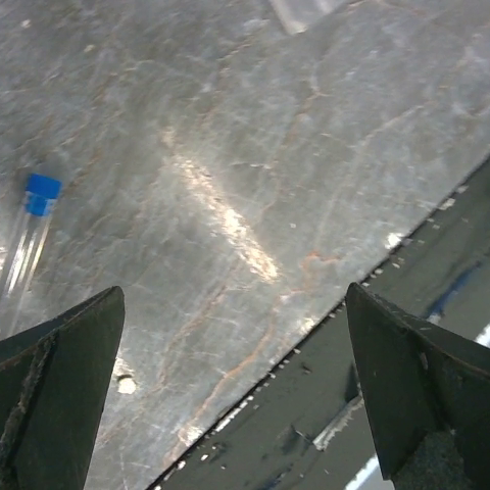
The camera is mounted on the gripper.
Operator: Is the Euclidean distance from the gripper fingertips to the blue-capped tube greater than 57 millimeters? Write 1 for yes and 0 for no.
Robot: 1
Operator: Considering only the image, should the blue cap at pixel (x=42, y=189) be slid left or right to align with the gripper?
Robot: right
Operator: Would moving the gripper ahead by 30 millimeters carry its fingertips past the blue cap at pixel (x=42, y=189)? Write 1 for yes and 0 for no.
Robot: 0
